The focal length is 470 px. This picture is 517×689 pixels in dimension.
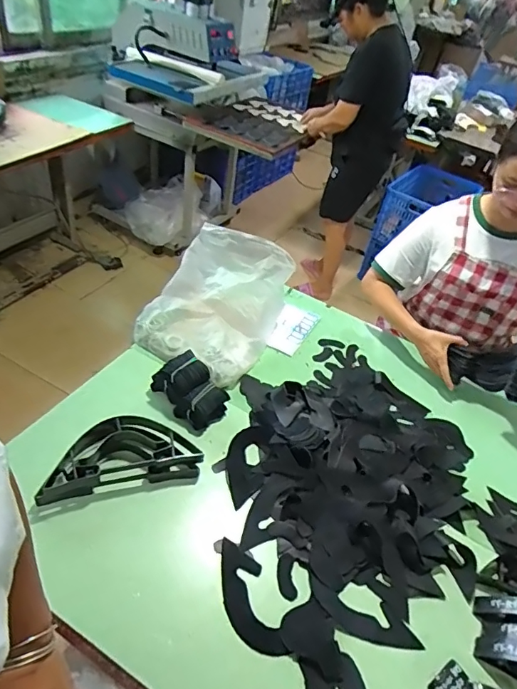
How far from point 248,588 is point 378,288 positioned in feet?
2.592

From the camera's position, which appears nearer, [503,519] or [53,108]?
[503,519]

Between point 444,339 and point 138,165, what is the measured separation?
1.887m

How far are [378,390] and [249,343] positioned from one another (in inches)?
13.58

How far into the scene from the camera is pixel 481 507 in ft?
3.259

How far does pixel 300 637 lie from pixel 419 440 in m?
0.490

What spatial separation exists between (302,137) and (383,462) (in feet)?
5.698

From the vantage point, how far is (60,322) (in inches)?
76.18

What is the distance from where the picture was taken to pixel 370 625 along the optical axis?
2.579ft

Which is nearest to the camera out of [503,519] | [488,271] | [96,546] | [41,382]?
[96,546]

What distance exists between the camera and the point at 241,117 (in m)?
2.222

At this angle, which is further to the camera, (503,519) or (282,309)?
(282,309)

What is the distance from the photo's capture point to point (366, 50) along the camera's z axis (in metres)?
1.838

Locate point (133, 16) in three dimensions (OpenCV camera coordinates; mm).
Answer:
(-524, -1379, 1981)

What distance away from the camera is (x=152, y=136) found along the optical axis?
6.772 feet

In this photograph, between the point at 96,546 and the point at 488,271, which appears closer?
the point at 96,546

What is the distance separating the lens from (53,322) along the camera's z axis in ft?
6.321

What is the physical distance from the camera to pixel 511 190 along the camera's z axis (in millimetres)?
1041

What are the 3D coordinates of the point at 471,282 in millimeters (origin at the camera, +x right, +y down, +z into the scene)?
(543, -159, 1206)

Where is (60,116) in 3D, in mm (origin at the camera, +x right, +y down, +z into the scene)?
(-680, -786, 1625)

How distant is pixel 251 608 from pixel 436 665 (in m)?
0.310

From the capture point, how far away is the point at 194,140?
2.216m

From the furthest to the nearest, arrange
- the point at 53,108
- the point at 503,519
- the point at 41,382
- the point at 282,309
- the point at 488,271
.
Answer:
the point at 41,382 > the point at 53,108 > the point at 282,309 > the point at 488,271 > the point at 503,519
